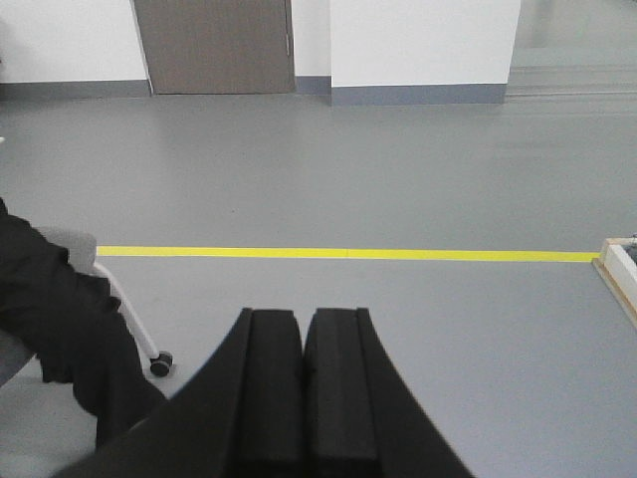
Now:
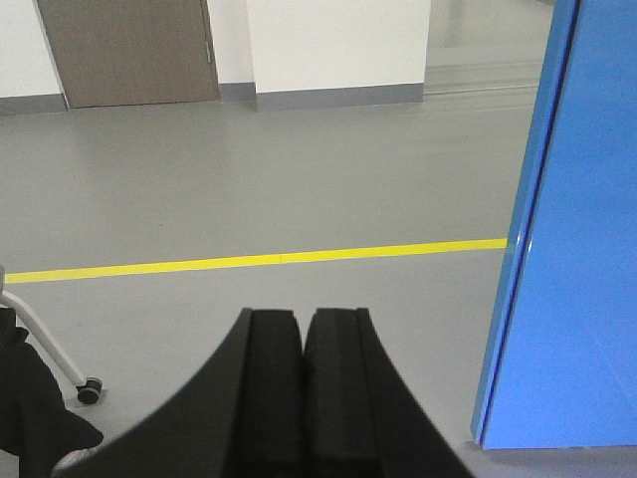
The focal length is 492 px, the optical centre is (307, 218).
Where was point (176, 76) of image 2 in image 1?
[255, 67]
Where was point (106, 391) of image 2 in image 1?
[176, 366]
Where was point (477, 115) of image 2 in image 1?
[563, 119]
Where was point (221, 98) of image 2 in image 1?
[297, 90]
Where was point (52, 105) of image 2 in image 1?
[138, 90]
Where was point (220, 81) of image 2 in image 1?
[297, 73]
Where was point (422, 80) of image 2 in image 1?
[506, 80]
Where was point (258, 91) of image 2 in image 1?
[333, 85]
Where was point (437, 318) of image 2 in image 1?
[508, 328]
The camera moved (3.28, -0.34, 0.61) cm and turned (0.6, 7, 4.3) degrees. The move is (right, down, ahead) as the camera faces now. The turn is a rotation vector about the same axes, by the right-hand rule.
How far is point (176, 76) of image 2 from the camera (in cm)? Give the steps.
In image 1: (255, 67)
Lens distortion: small
With the camera's turn undone = (255, 67) rotated by (-0.6, -7, -4.3) degrees = (182, 76)
Disparity in x = 182 − 176 = 6 px, too small to triangulate
Estimated depth ≈ 300.3 cm
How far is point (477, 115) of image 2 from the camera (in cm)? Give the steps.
In image 1: (563, 119)
Lens distortion: small
With the camera's turn undone = (563, 119) rotated by (-0.6, -7, -4.3) degrees = (483, 114)
Disparity in x = 483 − 477 = 6 px, too small to triangulate
Estimated depth ≈ 266.0 cm
